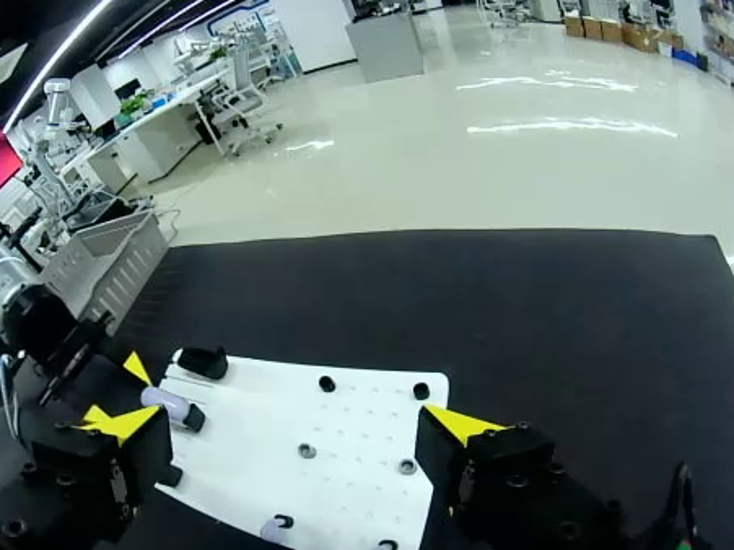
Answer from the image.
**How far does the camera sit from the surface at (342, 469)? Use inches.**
9.1 in

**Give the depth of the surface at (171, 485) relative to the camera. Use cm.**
22.6 cm

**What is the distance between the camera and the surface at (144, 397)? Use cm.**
25.8 cm

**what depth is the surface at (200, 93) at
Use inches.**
116.8 in

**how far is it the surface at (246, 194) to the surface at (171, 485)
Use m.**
2.400 m

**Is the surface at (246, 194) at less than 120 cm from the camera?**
no

